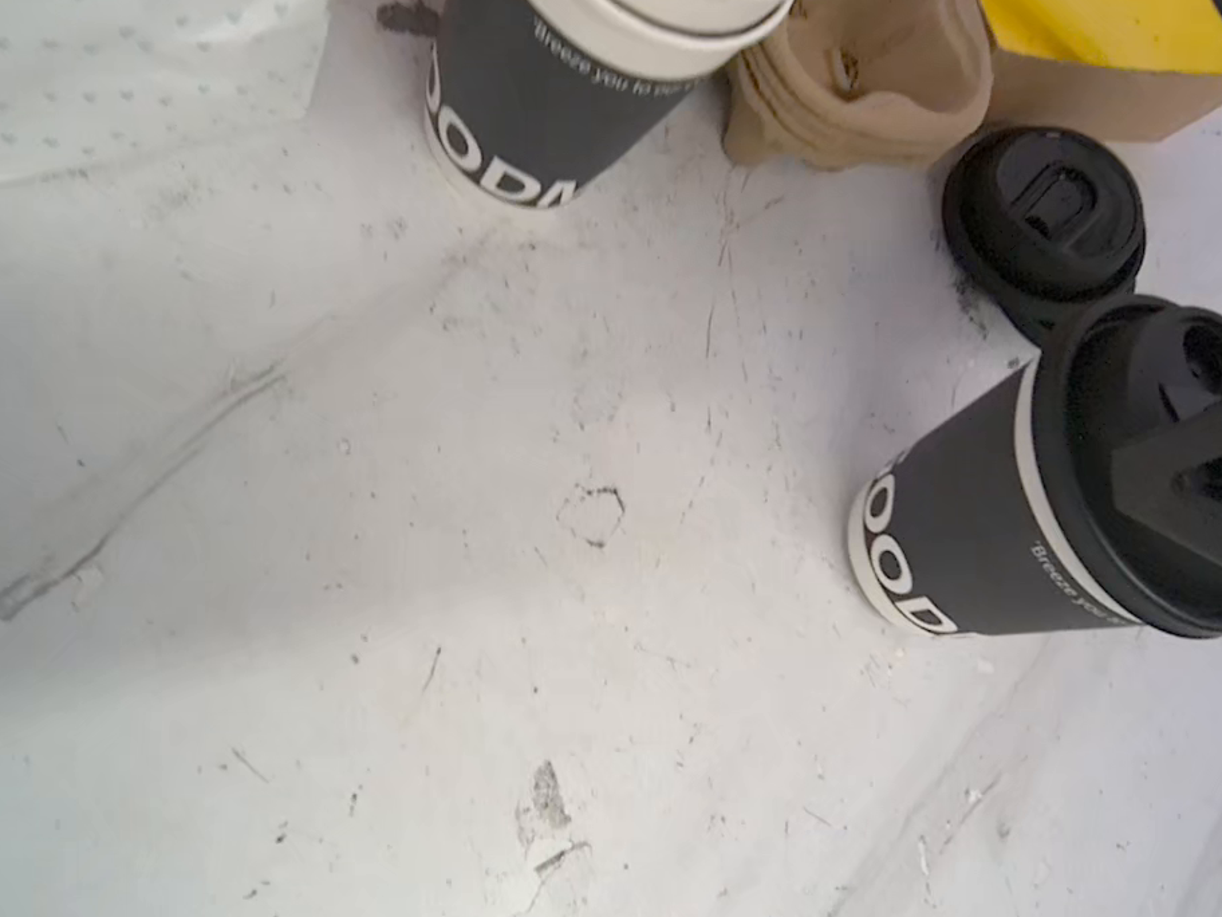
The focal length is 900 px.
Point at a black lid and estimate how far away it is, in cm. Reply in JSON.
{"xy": [1041, 209], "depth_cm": 39.3}
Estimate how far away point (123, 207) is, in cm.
26.2
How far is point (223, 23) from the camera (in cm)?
22.7
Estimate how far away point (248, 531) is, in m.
0.256
